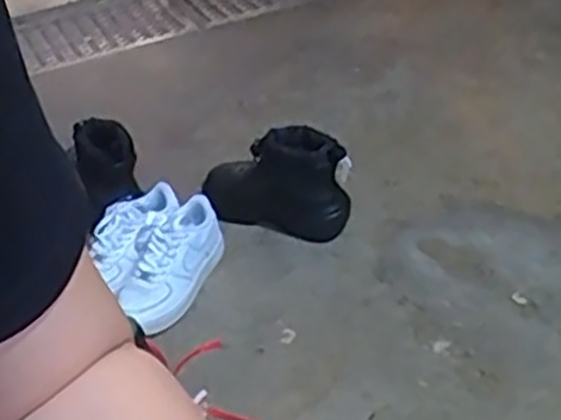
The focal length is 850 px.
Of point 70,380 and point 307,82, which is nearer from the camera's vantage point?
point 70,380

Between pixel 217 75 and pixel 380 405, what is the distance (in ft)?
3.546

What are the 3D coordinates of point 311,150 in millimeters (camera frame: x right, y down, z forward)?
(50, -97, 1383)

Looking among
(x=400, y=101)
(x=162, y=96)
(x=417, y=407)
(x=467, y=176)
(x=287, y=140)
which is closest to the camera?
(x=417, y=407)

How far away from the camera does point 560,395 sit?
1.174m

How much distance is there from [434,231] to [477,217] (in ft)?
0.264

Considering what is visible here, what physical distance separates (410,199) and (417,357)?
41.4cm

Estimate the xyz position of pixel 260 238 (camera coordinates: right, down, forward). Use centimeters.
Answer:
(-3.5, 4.9, 146.4)

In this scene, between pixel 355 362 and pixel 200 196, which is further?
pixel 200 196

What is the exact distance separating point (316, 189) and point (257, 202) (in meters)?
0.113

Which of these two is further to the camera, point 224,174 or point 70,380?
point 224,174

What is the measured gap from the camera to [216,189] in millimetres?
1491

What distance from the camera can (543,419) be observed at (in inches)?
45.30

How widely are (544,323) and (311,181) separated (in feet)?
1.394

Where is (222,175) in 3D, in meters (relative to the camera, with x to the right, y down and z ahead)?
(-0.103, -0.061, 1.498)

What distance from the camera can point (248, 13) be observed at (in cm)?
223.8

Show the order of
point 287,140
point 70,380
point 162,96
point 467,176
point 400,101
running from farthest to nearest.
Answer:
1. point 162,96
2. point 400,101
3. point 467,176
4. point 287,140
5. point 70,380

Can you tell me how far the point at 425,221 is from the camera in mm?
1549

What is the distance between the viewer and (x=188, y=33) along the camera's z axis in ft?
7.270

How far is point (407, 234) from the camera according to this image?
1.430m

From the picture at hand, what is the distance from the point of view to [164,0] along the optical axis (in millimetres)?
2363

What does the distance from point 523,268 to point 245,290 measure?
1.474 ft

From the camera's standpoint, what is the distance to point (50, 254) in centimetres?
29.8
